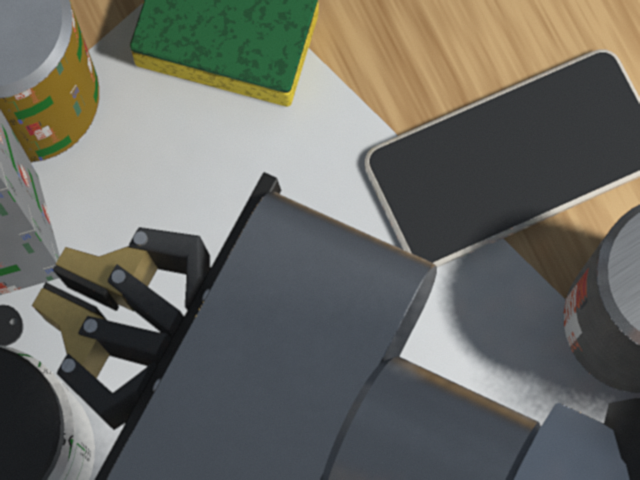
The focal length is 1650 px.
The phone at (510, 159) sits 84.8 centimetres from the camera.
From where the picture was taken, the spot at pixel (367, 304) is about 53.9 centimetres away.
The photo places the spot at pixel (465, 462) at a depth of 50.5 centimetres.
